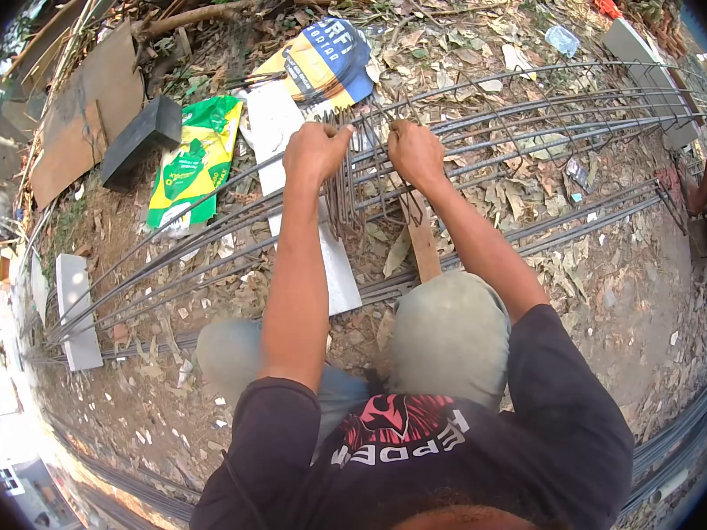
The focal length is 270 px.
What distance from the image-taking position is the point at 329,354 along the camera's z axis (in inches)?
27.00

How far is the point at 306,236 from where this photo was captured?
1.083 feet

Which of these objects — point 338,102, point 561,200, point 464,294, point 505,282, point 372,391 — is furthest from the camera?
point 338,102

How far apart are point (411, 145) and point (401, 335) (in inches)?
11.36

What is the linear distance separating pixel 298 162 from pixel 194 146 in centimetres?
73.2

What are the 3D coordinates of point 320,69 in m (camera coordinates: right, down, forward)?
(-0.105, -0.618, 0.695)

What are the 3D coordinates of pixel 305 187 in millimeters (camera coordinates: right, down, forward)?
(-58, -94, 316)

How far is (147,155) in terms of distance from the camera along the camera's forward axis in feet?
2.653

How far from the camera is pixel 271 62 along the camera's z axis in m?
0.702

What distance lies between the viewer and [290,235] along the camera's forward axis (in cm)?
32.2

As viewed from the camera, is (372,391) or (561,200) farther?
(561,200)

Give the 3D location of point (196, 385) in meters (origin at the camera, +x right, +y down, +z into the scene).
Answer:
(-0.534, 0.412, 0.751)

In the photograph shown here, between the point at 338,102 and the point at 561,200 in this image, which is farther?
the point at 338,102

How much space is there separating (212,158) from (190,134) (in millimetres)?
166

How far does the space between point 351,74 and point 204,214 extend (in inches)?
23.41

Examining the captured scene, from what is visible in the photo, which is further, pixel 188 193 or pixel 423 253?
pixel 188 193

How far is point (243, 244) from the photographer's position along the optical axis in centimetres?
74.6

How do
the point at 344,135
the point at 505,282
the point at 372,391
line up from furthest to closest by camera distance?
the point at 372,391 → the point at 344,135 → the point at 505,282

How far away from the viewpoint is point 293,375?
311mm

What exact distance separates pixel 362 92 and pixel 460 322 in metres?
0.694

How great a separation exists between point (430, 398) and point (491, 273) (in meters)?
0.176

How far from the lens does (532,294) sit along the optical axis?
0.969 feet

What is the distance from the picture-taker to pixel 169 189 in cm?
74.9
